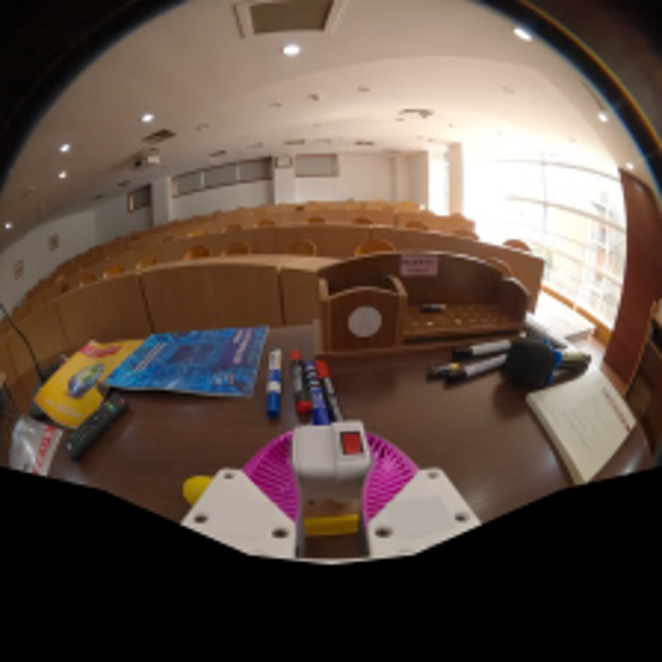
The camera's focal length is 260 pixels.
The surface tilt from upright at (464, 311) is 85 degrees.
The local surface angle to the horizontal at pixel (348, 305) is 85 degrees.
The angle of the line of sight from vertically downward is 62 degrees.
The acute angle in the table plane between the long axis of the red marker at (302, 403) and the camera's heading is 11 degrees.
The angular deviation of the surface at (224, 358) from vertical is 87 degrees.
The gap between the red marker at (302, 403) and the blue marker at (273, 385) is 1.4 centimeters.
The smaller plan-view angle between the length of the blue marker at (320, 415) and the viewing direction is 11 degrees.
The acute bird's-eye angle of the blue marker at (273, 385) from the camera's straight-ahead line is 8 degrees.
